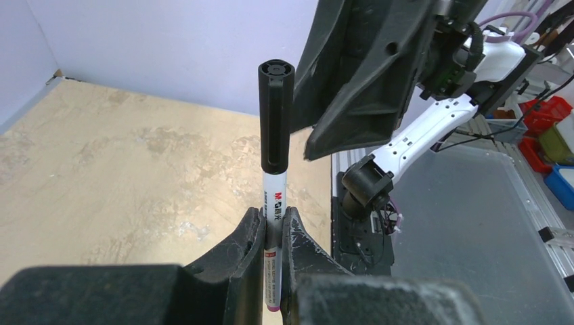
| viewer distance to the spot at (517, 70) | 44.4 cm. |
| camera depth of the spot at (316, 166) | 70.5 cm. |
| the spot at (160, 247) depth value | 51.0 cm. |
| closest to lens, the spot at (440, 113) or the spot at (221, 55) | The spot at (440, 113). |
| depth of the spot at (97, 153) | 61.0 cm. |
